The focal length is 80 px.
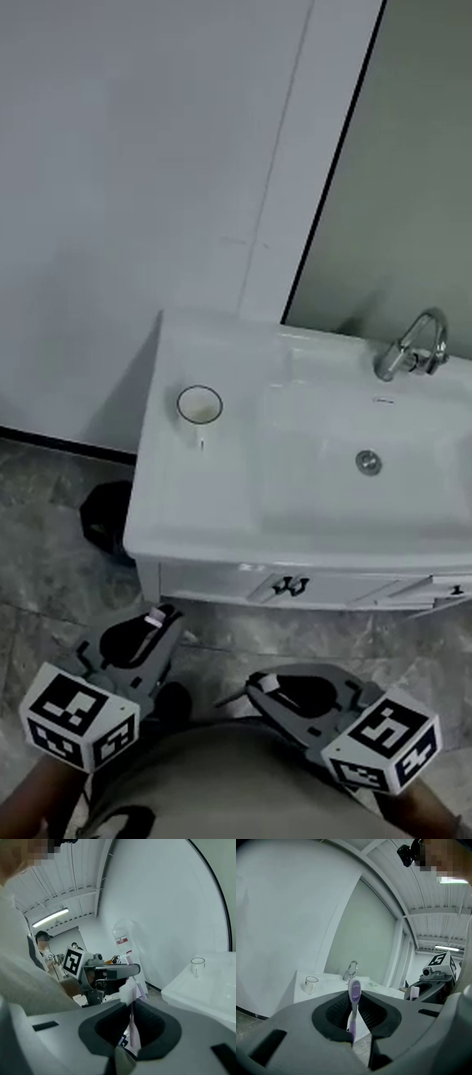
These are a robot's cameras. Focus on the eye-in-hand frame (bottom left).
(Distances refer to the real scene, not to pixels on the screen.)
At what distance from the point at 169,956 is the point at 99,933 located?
3450 millimetres

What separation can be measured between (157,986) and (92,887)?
2956mm

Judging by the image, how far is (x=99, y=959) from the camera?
0.24 m

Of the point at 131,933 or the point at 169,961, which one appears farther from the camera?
the point at 131,933

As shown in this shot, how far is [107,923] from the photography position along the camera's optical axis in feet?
8.71

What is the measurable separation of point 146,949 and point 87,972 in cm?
115.6

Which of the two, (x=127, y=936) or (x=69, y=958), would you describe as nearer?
(x=69, y=958)

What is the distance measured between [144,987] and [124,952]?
74.1cm

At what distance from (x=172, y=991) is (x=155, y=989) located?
1.24m

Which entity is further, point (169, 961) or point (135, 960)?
point (135, 960)

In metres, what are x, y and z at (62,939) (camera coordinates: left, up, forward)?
(2.657, 0.832, 3.605)

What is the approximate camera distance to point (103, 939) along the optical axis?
12.397 feet

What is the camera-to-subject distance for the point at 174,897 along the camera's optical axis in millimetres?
506

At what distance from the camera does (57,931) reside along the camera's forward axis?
3455 millimetres

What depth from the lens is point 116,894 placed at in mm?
1426

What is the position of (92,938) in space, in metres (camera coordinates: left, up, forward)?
(1.175, 0.859, 3.727)

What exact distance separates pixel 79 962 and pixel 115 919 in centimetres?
200.3

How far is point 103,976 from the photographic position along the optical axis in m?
0.20

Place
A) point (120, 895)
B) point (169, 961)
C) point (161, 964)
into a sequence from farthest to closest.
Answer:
point (120, 895), point (161, 964), point (169, 961)

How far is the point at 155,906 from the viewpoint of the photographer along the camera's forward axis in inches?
29.16

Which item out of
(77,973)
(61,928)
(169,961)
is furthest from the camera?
(61,928)

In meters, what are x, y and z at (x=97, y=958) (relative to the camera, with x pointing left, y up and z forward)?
(0.061, -0.004, 0.239)

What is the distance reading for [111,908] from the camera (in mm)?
1894
